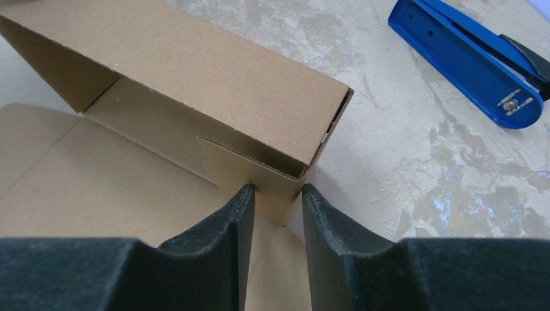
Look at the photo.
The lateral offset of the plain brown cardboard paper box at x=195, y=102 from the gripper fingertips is 3.4cm to the left.
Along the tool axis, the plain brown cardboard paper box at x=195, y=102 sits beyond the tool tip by 1.2cm.
